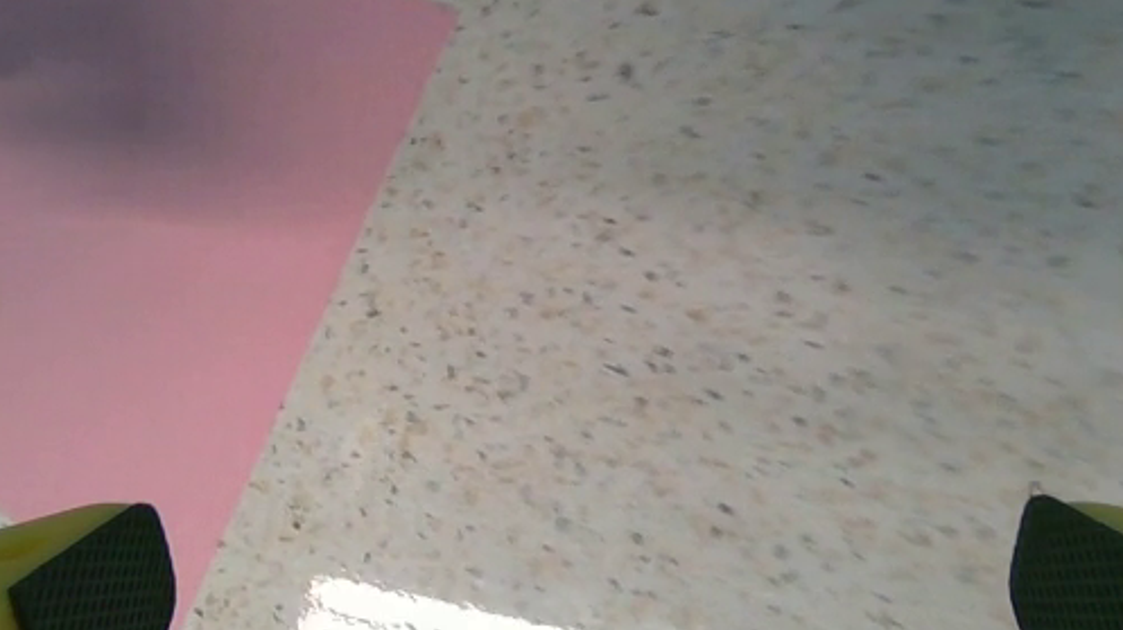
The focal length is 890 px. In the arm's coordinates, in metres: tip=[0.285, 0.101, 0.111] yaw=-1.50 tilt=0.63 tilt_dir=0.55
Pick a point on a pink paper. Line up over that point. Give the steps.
Pink paper: pixel (148, 98)
Where the gripper would land: (744, 417)
Error right in the image ≈ -0.168 m
Error up in the image ≈ 0.084 m
Image right, in the arm's axes = (cos(yaw), sin(yaw)) = (cos(-1.50), sin(-1.50)) = (0.071, -0.997)
Image up, in the arm's axes = (-sin(yaw), cos(yaw)) = (0.997, 0.071)
Move = error right * image right + error up * image up = -0.168 * (0.071, -0.997) + 0.084 * (0.997, 0.071) = (0.072, 0.173) m
Target = tip + move = (0.285, 0.101) + (0.072, 0.173) = (0.357, 0.274) m
Length of the move = sqrt(0.072^2 + 0.173^2) = 0.187 m
Lined up to begin with (within 0.02 m)? 0.187 >= 0.02, so no
